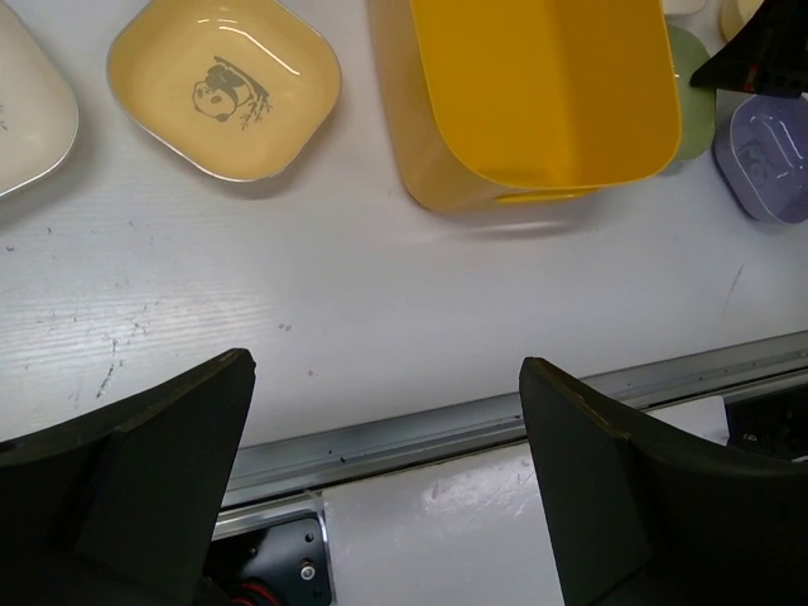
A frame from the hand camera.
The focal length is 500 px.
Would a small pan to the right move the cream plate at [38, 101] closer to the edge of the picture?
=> Yes.
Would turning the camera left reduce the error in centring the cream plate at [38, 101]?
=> Yes.
